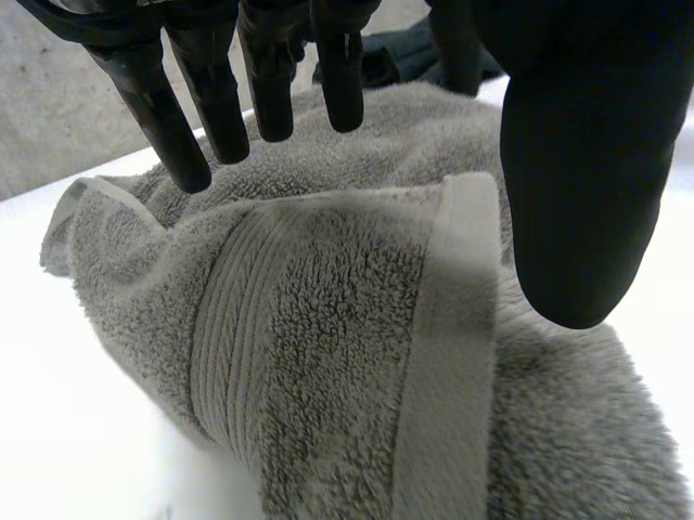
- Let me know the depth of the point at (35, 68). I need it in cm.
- about 59.5 cm
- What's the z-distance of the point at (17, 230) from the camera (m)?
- about 0.440 m
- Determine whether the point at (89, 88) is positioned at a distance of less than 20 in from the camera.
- no
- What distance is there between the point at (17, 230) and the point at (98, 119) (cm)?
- about 29.5 cm
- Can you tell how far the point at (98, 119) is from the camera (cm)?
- about 66.0 cm
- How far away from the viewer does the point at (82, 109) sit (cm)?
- about 64.4 cm
